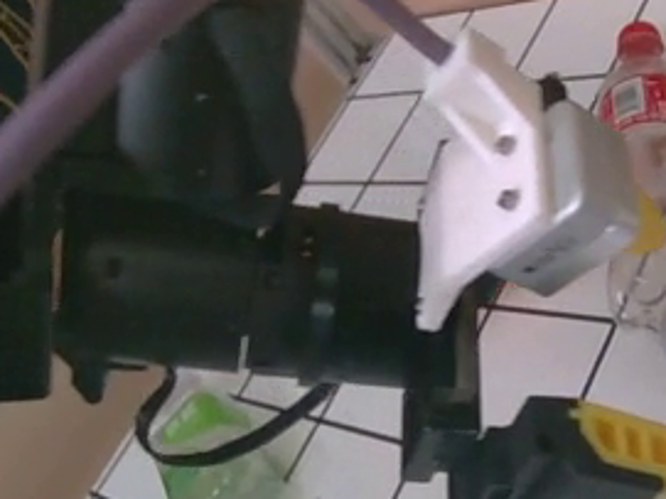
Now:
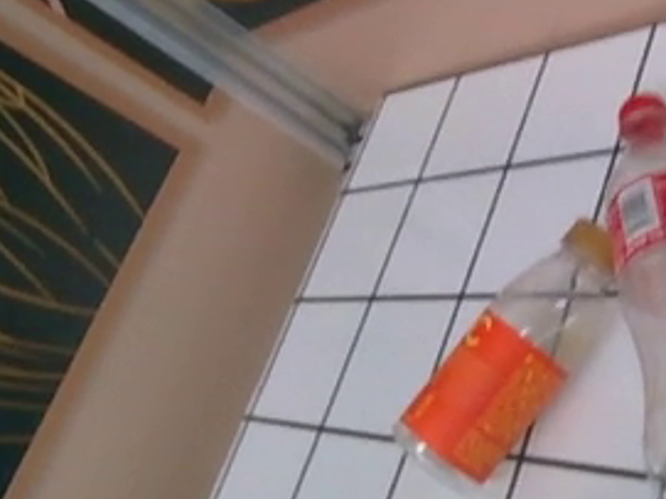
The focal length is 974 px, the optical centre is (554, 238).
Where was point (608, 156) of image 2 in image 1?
[601, 76]
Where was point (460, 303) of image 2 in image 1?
hidden
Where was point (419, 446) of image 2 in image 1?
hidden
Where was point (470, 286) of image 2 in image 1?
hidden
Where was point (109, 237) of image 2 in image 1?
hidden
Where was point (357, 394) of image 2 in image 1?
hidden
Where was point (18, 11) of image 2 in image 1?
out of view
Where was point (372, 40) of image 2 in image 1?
out of view
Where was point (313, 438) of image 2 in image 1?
hidden
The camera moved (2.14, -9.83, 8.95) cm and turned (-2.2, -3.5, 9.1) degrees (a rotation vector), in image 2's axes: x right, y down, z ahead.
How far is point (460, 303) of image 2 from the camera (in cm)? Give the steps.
Same point in image 1: hidden, so can't triangulate
Depth ≈ 64.1 cm
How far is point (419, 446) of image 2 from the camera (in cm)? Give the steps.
Same point in image 1: hidden, so can't triangulate
Depth ≈ 50.5 cm
